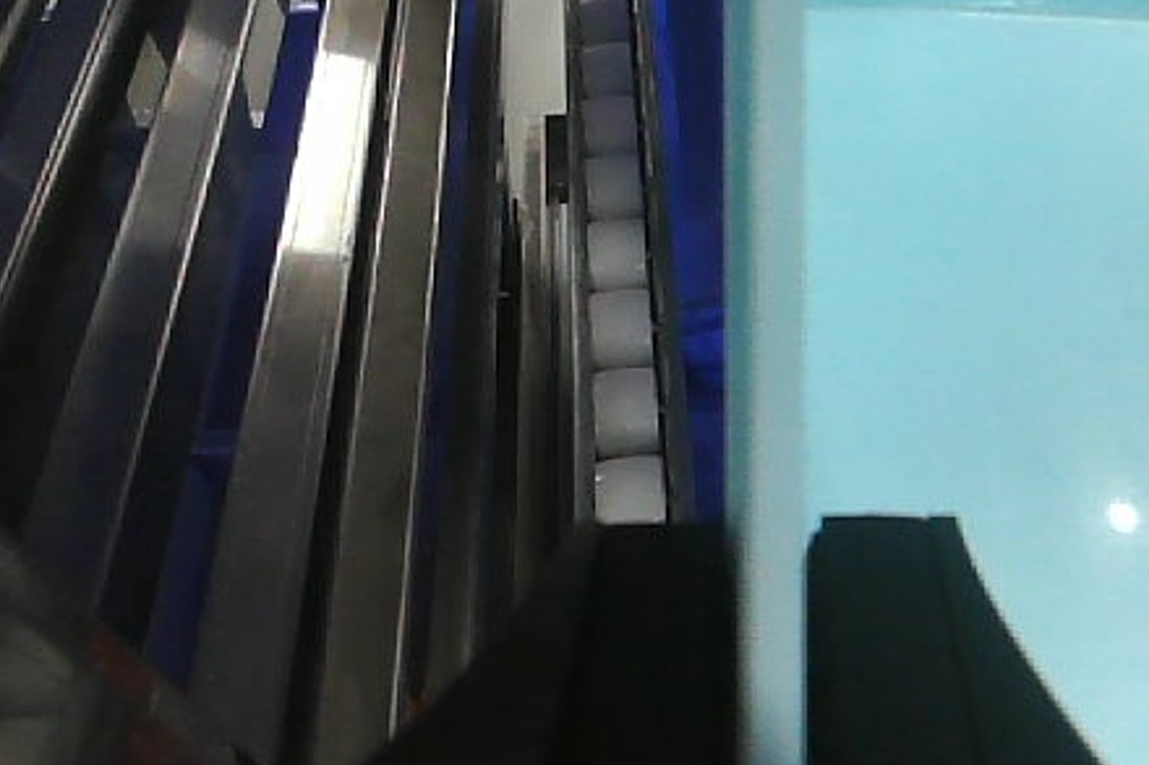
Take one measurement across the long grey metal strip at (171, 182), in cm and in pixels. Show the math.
True size ≈ 2.6 cm
Opposite edges: (138, 172), (210, 195)
Size in the image = √((210 − 138)² + (195 − 172)²) = 76 px
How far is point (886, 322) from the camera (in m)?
0.222
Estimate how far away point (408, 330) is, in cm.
45.9
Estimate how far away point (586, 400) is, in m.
0.469
